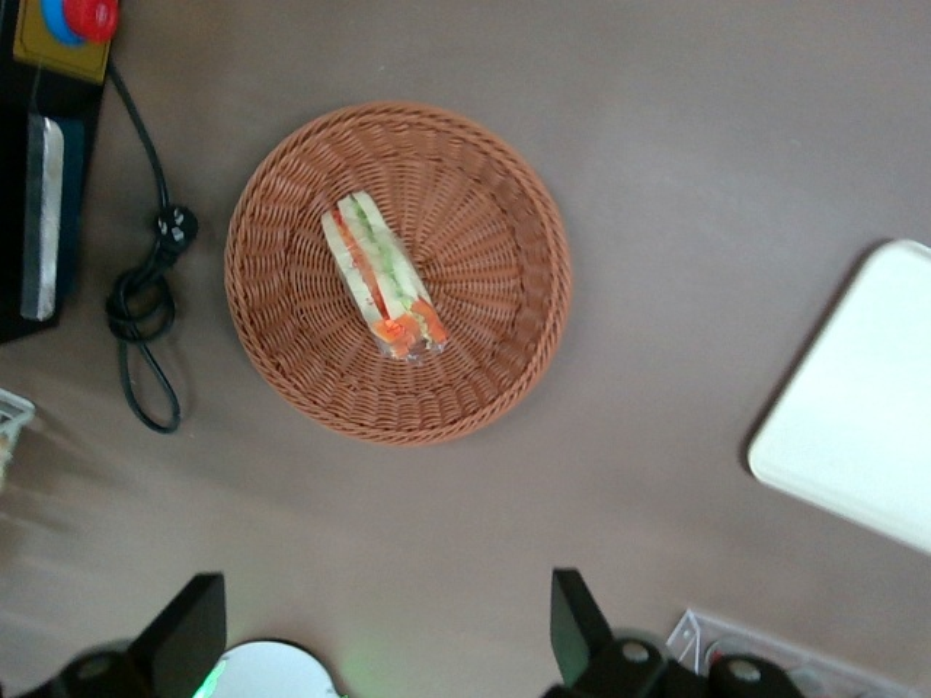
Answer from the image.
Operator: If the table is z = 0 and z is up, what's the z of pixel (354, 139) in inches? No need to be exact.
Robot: ~1 inch
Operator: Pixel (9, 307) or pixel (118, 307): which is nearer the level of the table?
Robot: Pixel (118, 307)
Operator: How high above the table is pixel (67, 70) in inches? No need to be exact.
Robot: ~3 inches
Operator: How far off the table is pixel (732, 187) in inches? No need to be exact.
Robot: ~0 inches
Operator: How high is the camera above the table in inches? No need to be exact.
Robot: ~21 inches
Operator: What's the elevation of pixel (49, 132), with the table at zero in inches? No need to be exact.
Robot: ~4 inches
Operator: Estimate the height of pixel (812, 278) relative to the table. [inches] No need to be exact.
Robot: ~0 inches
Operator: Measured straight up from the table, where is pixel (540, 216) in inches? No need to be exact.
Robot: ~2 inches
